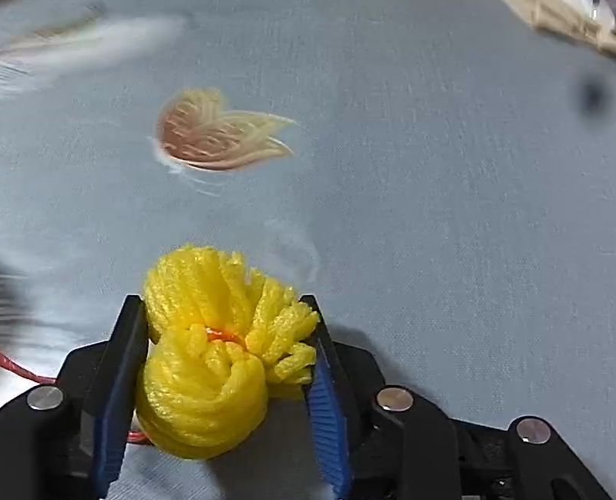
**Question:** Give the depth of the spot at (182, 370) relative to the camera. Give it in millimeters. Format: JSON
**Answer:** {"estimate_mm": 90}

**Question:** Distance from camera: which is greater, the spot at (541, 32) or the spot at (341, 197)? Format: JSON
**Answer:** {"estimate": "spot at (541, 32)"}

**Question:** What's the camera's distance to the spot at (100, 117) (millimeters)? Format: JSON
**Answer:** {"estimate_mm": 181}

**Question:** How far into the scene is the spot at (75, 257), counting from the camera (millimeters)? Format: JSON
**Answer:** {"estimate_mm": 143}

**Question:** Between the spot at (250, 241) and the spot at (470, 4), how much farther out is the latter (millimeters)? Format: JSON
**Answer:** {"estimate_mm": 91}

**Question:** How far is the spot at (100, 117) to the spot at (470, 4) (millimeters)? Format: JSON
**Answer:** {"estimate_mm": 216}

**Question:** How far apart, point to point, are the spot at (182, 370) and the spot at (250, 241) (millimeters)? Format: JSON
**Answer:** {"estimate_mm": 66}

**Question:** What's the as-the-crow-flies distance from the spot at (341, 197) to the spot at (541, 32) (millimeters)? Format: JSON
**Answer:** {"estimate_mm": 177}

